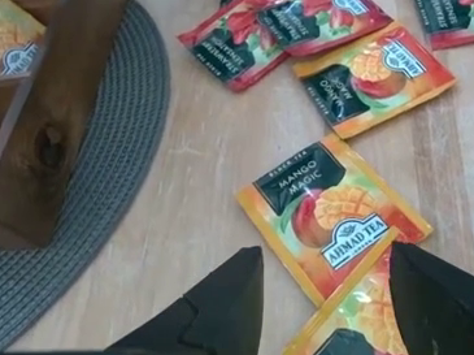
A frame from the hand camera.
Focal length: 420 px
Would taping a card over the left half of the image leave the orange mango tea sachet at column 322, row 207 mostly uncovered?
[1] no [2] yes
[2]
Which direction, right or left, would a camera pan that heads toward the orange mango tea sachet at column 322, row 207?
[1] right [2] left
[1]
